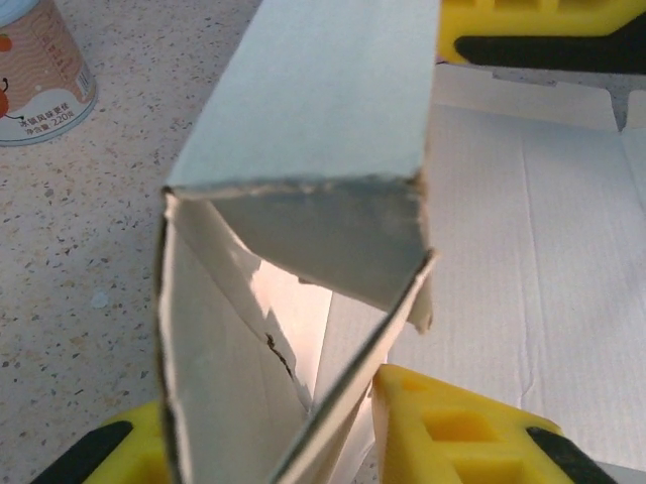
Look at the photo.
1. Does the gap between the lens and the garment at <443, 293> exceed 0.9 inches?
I can't see the garment here.
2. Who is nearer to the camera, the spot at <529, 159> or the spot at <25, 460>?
The spot at <25, 460>.
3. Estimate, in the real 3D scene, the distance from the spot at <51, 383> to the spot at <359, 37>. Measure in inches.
6.7 inches.
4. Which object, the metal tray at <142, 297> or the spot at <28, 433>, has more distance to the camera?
This photo doesn't show any metal tray.
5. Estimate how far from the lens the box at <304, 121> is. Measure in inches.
1.7 inches.
